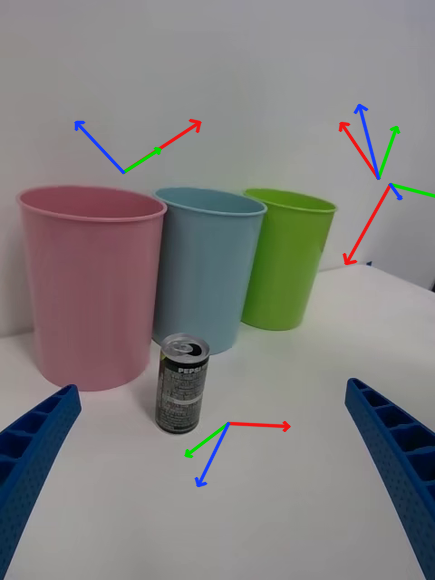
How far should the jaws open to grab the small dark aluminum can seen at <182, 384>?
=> 0.050 m
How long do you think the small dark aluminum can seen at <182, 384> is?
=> 0.109 m
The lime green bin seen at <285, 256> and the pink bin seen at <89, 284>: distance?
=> 0.324 m
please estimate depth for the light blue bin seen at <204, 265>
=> 0.477 m
